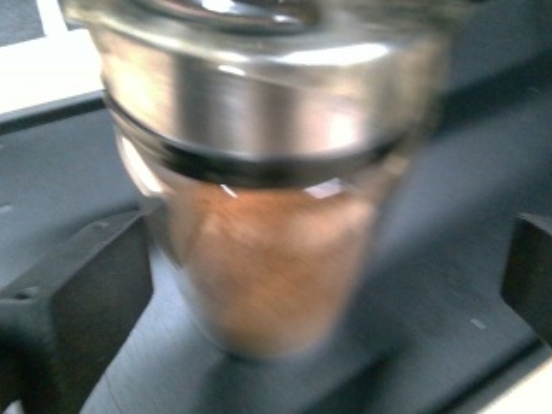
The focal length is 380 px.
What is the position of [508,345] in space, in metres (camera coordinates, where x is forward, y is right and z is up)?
(0.156, 0.100, -0.060)

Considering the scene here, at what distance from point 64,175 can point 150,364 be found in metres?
0.109

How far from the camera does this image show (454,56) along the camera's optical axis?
0.280 metres

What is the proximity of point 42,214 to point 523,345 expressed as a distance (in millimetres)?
226

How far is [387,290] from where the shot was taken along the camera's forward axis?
169mm

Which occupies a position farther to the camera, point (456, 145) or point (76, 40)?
point (76, 40)

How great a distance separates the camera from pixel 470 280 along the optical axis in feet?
0.563

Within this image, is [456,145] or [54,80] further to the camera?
[54,80]

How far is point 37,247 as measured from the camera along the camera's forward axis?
0.170m

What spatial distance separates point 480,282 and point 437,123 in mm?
111

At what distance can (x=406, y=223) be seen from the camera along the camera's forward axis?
191 mm

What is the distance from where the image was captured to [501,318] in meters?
0.161

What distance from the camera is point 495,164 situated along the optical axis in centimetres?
21.5

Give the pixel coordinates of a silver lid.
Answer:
(264,106)

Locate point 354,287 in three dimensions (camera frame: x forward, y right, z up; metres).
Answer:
(0.170, 0.036, -0.037)

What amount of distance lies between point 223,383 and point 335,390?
44mm

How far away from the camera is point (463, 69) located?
0.269 metres
